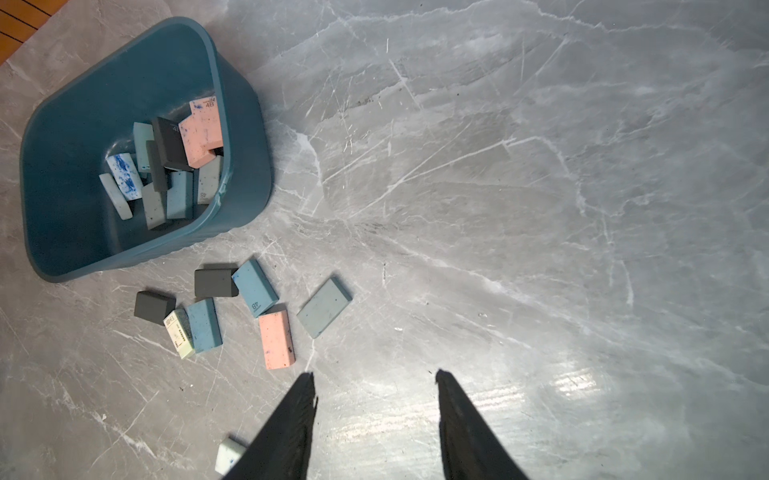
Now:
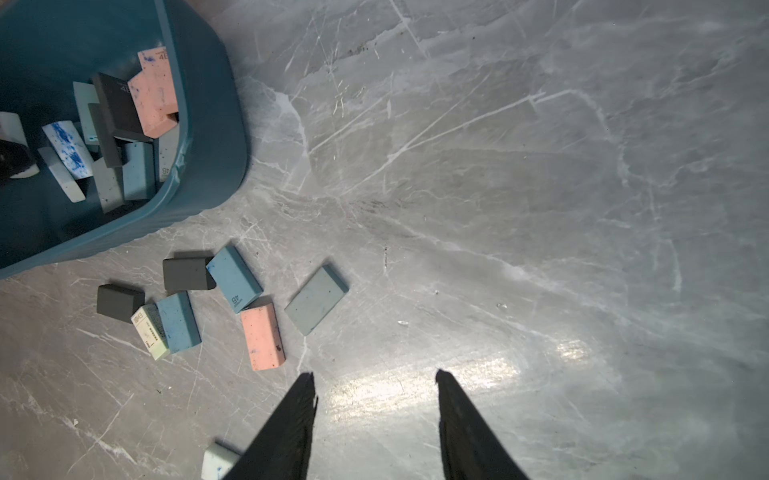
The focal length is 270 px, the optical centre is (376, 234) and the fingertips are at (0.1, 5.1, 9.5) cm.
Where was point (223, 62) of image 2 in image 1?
[256, 108]
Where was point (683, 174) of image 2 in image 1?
[630, 206]
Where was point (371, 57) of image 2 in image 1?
[375, 107]
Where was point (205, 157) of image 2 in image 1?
[239, 185]
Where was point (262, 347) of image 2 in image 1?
[276, 348]
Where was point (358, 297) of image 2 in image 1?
[360, 306]
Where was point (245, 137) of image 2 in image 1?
[270, 168]
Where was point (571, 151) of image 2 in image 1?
[538, 186]
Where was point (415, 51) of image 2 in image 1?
[411, 103]
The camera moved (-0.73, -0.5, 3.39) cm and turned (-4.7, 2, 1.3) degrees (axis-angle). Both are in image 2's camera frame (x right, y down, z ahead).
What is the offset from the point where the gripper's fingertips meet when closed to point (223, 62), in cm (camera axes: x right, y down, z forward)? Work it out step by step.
In image 1: (256, 108)
Lens distortion: small
With the camera's turn undone = (256, 108) rotated by (4.7, -2, -1.3) degrees = (236, 81)
Shift in y = 81 - 62 = 19 px
Pixels from centre = 81 - 234 = -153 px
Depth = (focal length · move down - pixels from centre · move ahead) / shift = (270 · (-0.5) - (-153) · 3.39) / 19 = (-135 - (-518.67)) / 19 = 383.67 / 19 = 20.2 cm
Right of the camera ≈ -11.4 cm
Down from the camera ≈ -12.0 cm
Offset = (right, down, depth) - fingertips = (-11.4, -12.0, 20.2) - (0.1, 5.1, 9.5) = (-11.5, -17.1, 10.7) cm
Between the fingers? no
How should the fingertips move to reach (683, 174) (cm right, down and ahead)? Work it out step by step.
In image 1: (630, 206)
Lens distortion: small
With the camera's turn undone = (630, 206) rotated by (4.7, -2, -1.3) degrees = (615, 179)
Shift in x = 615 - 683 = -68 px
Pixels from centre = 615 - 376 = 239 px
Depth = (focal length · move right - pixels from centre · move ahead) / shift = (270 · (-0.73) - 239 · 3.39) / (-68) = (-197.1 - 810.21) / (-68) = -1007.31 / (-68) = 14.8 cm
Right of the camera ≈ 17.0 cm
Down from the camera ≈ -3.1 cm
Offset = (right, down, depth) - fingertips = (17.0, -3.1, 14.8) - (0.1, 5.1, 9.5) = (16.9, -8.2, 5.3) cm
Between the fingers? no
